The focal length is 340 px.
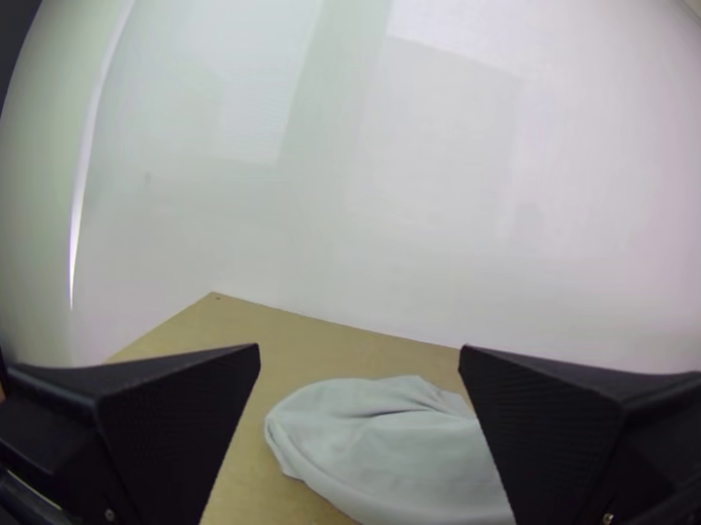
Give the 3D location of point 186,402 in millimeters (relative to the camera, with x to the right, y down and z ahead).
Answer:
(-36, 30, 62)

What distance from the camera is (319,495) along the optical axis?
0.683 feet

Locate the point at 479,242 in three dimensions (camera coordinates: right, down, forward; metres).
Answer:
(0.221, -0.035, 0.551)

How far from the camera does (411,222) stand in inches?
21.59

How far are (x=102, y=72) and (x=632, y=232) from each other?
121.4 cm

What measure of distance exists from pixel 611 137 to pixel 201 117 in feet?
2.661

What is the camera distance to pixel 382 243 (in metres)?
0.555

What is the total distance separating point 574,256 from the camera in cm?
54.9

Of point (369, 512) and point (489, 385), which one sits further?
point (369, 512)

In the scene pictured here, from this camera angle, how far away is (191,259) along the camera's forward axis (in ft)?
1.853

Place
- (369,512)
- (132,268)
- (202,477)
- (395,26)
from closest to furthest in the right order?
(202,477)
(369,512)
(395,26)
(132,268)

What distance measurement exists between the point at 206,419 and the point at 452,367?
475mm

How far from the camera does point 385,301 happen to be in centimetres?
57.0

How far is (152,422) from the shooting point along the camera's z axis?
50 mm

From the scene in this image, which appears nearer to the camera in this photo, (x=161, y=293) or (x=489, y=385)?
(x=489, y=385)

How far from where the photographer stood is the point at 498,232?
547 mm

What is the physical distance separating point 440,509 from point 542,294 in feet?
1.580

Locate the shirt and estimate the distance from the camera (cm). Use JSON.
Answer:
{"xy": [392, 442], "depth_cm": 27.9}
